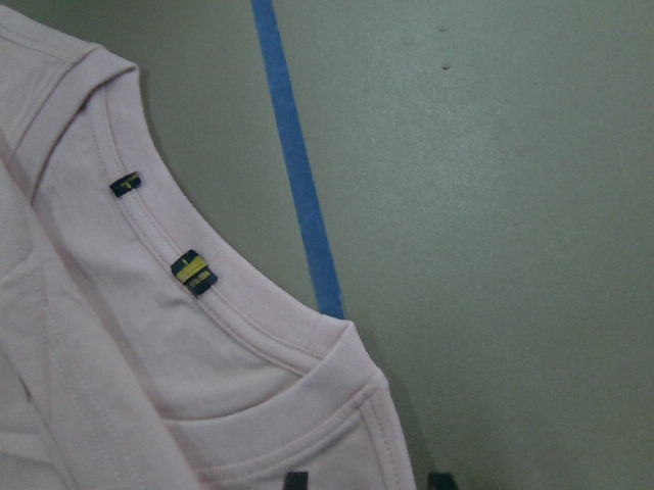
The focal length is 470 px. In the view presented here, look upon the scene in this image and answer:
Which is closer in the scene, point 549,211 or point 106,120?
point 549,211

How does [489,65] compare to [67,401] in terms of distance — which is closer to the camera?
[67,401]

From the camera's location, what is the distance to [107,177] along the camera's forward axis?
20.1 cm

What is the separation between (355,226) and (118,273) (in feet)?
0.314

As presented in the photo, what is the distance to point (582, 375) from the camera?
16.7 cm

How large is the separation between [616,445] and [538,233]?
0.079 m

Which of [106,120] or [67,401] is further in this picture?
[106,120]

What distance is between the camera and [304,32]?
222mm

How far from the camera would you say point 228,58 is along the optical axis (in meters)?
0.220

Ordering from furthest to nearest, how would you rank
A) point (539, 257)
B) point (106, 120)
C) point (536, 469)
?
point (106, 120) → point (539, 257) → point (536, 469)

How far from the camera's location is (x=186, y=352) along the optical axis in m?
0.175

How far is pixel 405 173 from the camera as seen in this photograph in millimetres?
196

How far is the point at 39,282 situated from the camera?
0.186 m

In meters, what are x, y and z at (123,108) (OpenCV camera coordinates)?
(-0.092, -0.060, 0.212)

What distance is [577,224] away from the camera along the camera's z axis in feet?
0.608

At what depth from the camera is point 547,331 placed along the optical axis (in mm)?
173

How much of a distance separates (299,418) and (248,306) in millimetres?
44

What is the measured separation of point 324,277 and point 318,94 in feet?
0.276

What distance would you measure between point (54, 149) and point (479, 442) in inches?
8.23

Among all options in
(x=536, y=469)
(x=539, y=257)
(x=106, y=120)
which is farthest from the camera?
(x=106, y=120)

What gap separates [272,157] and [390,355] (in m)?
0.095

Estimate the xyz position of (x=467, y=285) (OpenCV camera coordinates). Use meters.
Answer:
(0.053, 0.016, 0.180)

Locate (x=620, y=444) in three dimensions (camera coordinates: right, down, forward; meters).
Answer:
(0.099, 0.068, 0.159)
